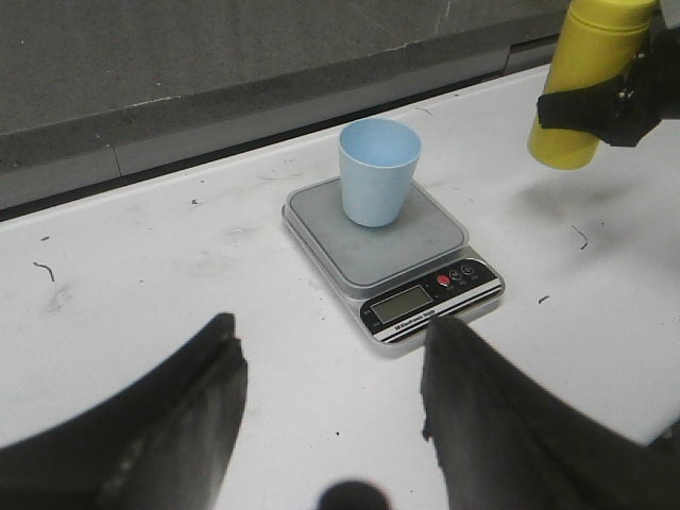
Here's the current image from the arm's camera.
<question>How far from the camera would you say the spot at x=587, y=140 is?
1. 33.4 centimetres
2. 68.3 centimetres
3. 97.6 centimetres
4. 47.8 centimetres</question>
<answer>4</answer>
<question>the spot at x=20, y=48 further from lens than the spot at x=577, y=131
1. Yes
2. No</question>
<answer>1</answer>
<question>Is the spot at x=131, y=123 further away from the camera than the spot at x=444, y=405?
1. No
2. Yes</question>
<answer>2</answer>
